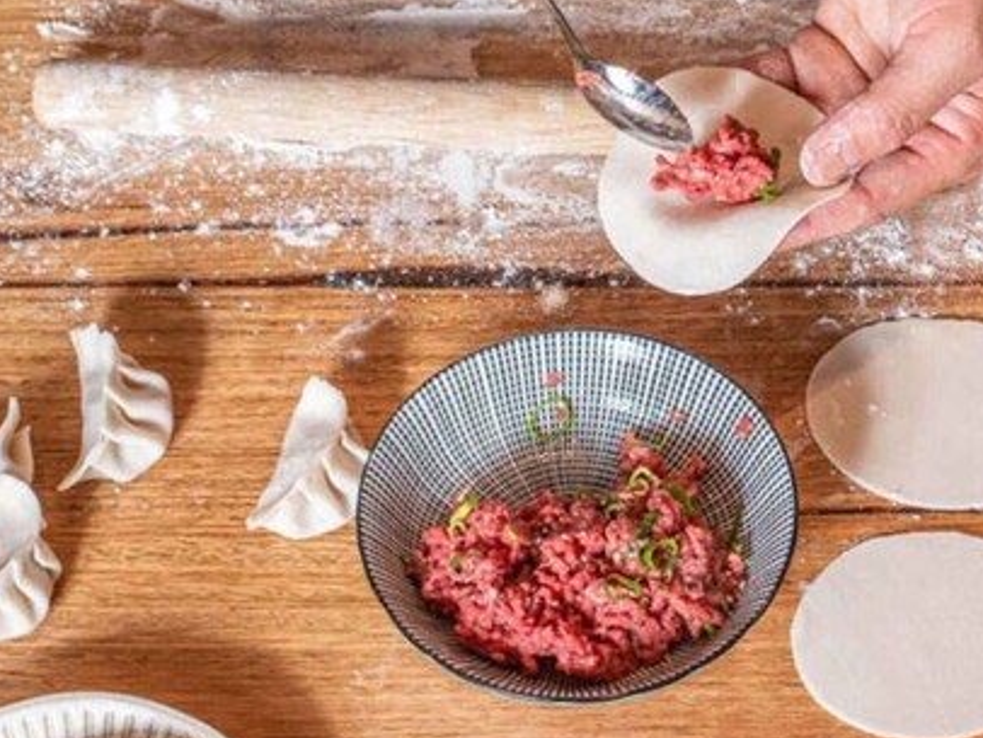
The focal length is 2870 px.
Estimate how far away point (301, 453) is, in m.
0.956
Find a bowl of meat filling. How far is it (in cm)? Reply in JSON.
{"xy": [575, 514], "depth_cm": 93.1}
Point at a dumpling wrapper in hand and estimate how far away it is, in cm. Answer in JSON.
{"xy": [710, 228], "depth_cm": 98.9}
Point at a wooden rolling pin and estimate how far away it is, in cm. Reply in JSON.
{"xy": [320, 110], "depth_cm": 102.5}
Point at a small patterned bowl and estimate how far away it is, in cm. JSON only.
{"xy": [584, 456], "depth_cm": 96.3}
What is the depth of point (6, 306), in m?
0.999
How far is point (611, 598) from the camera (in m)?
0.910
